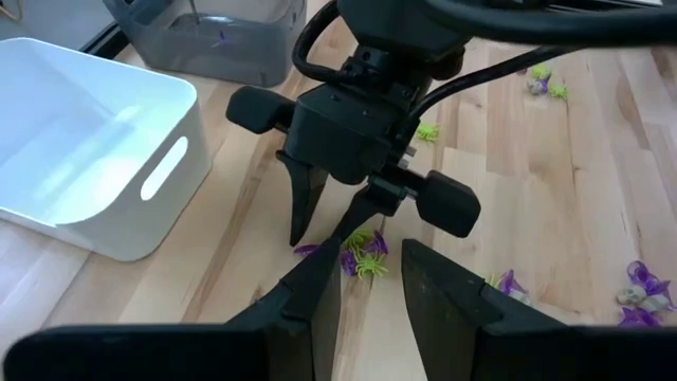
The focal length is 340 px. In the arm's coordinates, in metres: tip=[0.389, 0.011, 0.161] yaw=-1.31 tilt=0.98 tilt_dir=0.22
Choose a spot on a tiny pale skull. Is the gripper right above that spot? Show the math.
Tiny pale skull: pixel (633, 294)
Going straight down, the gripper lands at: (343, 357)
Offset right in the image ≈ 0.234 m
Offset up in the image ≈ 0.047 m
Image right, in the arm's axes = (cos(yaw), sin(yaw)) = (cos(-1.31), sin(-1.31)) = (0.258, -0.966)
Image up, in the arm's axes = (-sin(yaw), cos(yaw)) = (0.966, 0.258)
Move = offset right · image right + offset up · image up = 0.234 · (0.258, -0.966) + 0.047 · (0.966, 0.258) = (0.106, -0.214) m
Target = tip + move = (0.389, 0.011) + (0.106, -0.214) = (0.495, -0.203) m
Distance to move = √(0.106² + (-0.214)²) = 0.239 m
Lined up (within 0.02 m)? 0.239 ≥ 0.02, so no
